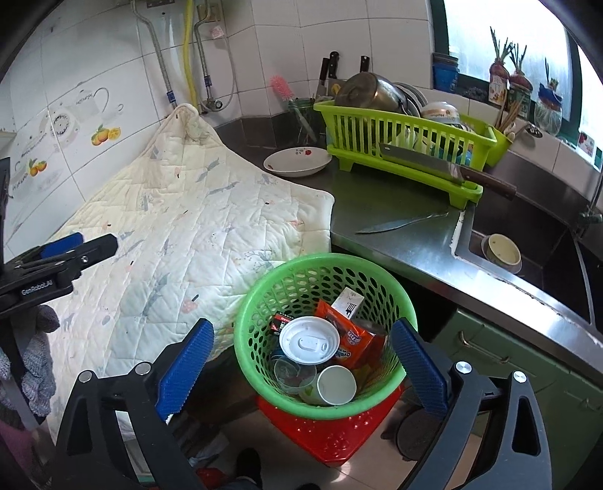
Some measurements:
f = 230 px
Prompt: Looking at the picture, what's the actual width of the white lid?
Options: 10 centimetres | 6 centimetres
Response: 10 centimetres

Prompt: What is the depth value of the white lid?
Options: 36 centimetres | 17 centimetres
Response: 36 centimetres

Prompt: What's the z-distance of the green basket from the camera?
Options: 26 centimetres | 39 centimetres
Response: 39 centimetres

